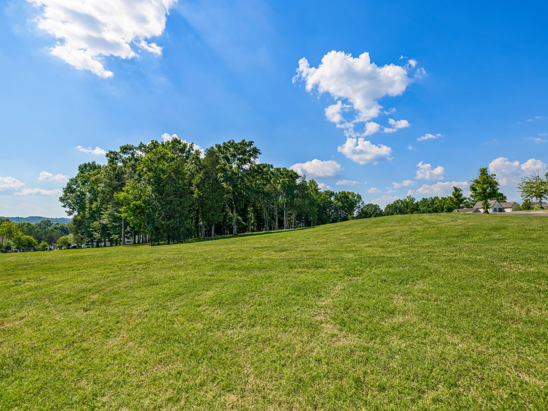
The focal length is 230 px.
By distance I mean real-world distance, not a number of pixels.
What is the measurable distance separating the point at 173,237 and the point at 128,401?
2687 centimetres

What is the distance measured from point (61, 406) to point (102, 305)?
3.38 metres

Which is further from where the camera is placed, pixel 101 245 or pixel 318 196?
pixel 318 196

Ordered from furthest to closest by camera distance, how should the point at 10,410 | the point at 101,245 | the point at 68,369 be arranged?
the point at 101,245 > the point at 68,369 > the point at 10,410

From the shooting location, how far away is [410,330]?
3974mm

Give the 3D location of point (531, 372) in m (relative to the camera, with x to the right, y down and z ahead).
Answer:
(3.32, 2.15, 2.85)

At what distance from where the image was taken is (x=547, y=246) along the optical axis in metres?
7.73

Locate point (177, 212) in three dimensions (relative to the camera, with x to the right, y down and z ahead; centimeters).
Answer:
(-1166, 85, 2766)

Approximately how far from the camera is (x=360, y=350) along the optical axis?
3.60 meters

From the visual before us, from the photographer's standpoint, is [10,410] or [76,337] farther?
[76,337]

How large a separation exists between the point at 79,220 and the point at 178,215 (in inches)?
1134

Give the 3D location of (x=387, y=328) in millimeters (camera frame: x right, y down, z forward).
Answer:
(2074, 2240, 4087)

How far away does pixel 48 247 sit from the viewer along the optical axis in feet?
230

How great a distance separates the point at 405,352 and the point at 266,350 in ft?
7.17

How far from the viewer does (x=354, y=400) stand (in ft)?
8.96

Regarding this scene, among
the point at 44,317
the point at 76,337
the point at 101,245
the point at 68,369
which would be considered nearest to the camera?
the point at 68,369

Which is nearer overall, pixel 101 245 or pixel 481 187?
pixel 481 187

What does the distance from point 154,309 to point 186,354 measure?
2.18 metres

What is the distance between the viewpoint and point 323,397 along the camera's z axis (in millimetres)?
2815

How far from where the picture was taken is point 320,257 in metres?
9.72

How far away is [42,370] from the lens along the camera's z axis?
11.8 feet

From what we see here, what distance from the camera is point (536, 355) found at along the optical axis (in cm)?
311

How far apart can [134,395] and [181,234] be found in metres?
26.5
